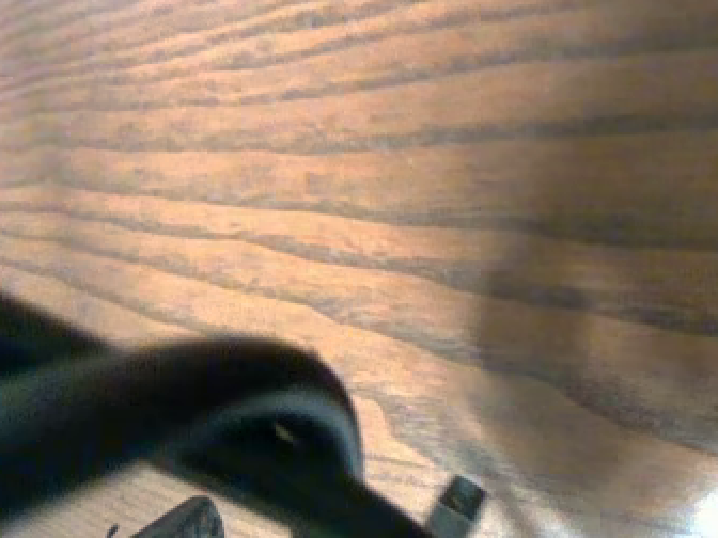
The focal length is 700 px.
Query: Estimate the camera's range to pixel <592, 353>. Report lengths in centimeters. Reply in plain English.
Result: Looks like 10.8 cm.
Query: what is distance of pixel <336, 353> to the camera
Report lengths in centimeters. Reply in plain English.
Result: Roughly 15.3 cm.
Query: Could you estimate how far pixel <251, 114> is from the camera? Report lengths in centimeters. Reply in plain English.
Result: Its depth is about 17.0 cm.
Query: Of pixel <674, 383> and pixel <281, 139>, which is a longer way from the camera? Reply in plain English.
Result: Pixel <281, 139> is farther.
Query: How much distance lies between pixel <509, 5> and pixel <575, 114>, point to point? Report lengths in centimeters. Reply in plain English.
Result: Around 2.3 cm.
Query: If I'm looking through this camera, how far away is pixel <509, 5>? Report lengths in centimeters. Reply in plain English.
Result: Roughly 11.7 cm from the viewpoint.
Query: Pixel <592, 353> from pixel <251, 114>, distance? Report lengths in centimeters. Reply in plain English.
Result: Close to 10.1 cm.
